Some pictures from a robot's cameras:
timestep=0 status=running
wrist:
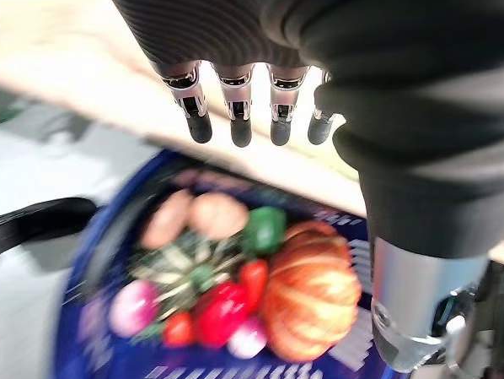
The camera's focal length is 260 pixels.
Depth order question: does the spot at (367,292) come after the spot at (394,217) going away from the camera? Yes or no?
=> Yes.
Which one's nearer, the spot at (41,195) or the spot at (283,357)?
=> The spot at (283,357) is closer.
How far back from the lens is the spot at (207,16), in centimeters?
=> It's 6.9 centimeters away.
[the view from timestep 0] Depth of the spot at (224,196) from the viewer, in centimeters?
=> Close to 39.1 centimeters.
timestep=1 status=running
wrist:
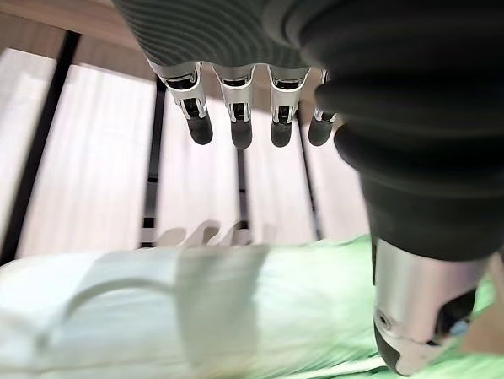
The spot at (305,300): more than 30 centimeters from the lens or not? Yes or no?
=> No.
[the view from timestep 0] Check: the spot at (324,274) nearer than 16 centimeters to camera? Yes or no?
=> No.
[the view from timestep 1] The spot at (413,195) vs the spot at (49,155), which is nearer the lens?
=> The spot at (413,195).
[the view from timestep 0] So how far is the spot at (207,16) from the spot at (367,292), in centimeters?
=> Estimated: 47.8 centimeters.
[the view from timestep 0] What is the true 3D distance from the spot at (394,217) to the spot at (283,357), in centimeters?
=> The distance is about 41.9 centimeters.
